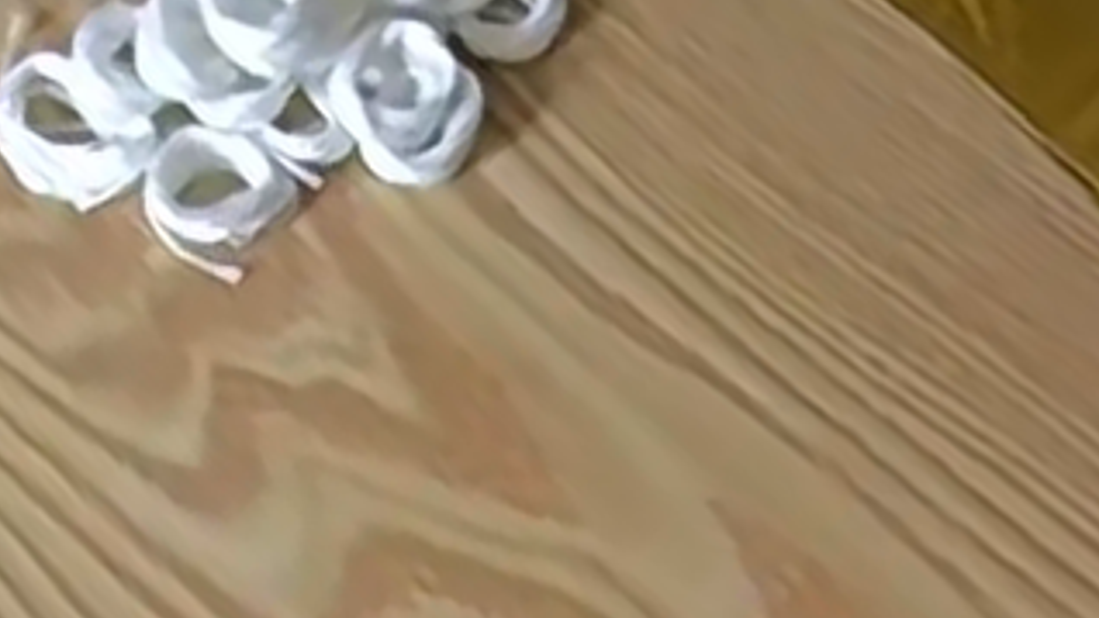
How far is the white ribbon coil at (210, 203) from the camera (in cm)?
43.4
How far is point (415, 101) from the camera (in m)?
0.43
